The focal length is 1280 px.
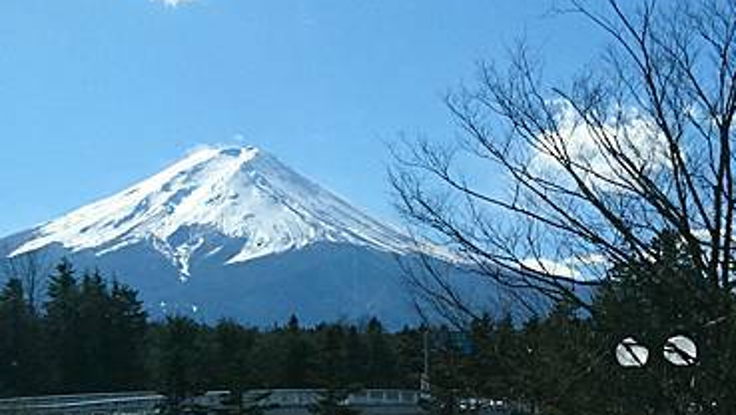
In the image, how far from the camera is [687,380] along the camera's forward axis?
6.85m

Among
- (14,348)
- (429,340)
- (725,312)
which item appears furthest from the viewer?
(14,348)

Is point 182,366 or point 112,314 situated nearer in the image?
point 182,366

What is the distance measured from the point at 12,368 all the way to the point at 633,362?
54.4m

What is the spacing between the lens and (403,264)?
805cm

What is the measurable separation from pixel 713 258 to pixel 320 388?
3736cm

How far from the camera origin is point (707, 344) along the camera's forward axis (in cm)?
675

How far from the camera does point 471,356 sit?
794 centimetres

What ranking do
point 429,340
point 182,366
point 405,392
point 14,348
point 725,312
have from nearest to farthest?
point 725,312 → point 429,340 → point 182,366 → point 405,392 → point 14,348

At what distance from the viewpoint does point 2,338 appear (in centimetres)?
5756

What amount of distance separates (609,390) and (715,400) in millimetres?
571

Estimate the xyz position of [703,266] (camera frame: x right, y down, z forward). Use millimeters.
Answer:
(1802, 316, 6860)

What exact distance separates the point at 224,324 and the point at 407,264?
48507mm

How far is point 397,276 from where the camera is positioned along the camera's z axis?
855 centimetres

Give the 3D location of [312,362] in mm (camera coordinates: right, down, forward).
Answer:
(-2099, 5814, 48454)

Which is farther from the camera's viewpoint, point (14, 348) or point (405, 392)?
point (14, 348)

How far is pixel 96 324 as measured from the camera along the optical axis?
61.8m

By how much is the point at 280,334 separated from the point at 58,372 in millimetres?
10878

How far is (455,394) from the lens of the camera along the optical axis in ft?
29.9

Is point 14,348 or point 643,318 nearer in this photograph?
point 643,318

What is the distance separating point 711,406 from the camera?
6763mm

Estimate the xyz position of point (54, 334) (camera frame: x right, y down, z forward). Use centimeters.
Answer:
(-1479, 597, 6095)

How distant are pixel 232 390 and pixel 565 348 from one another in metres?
29.7
